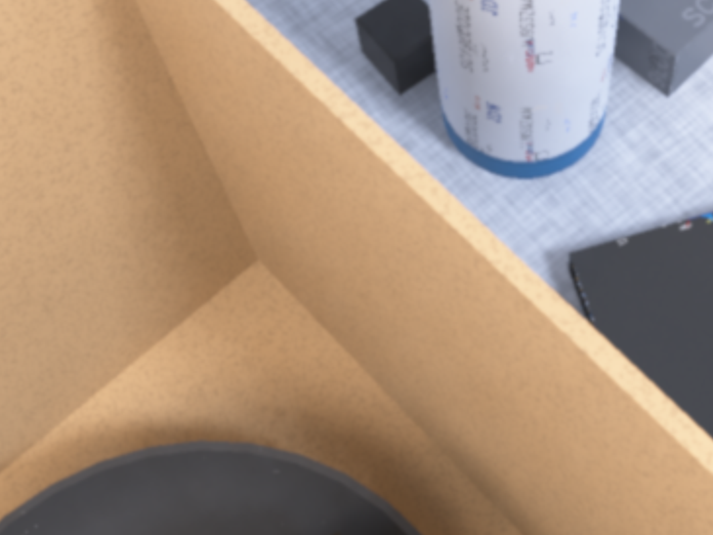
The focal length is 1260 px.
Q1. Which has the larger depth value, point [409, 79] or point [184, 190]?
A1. Point [409, 79]

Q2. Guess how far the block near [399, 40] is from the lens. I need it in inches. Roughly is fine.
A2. About 19 inches

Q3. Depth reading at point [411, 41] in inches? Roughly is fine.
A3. About 19 inches

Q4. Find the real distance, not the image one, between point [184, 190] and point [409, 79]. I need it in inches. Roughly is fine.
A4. About 5 inches

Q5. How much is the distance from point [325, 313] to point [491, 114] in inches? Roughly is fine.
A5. About 4 inches

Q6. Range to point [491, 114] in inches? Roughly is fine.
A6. About 17 inches

